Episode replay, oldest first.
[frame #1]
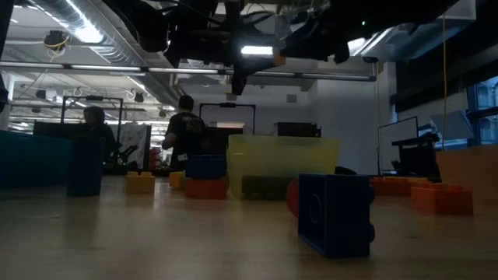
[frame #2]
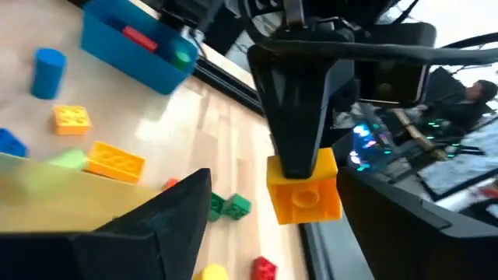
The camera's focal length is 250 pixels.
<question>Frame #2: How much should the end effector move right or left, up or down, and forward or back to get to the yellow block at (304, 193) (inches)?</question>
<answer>0.6 inches right, 0.3 inches down, 0.1 inches forward</answer>
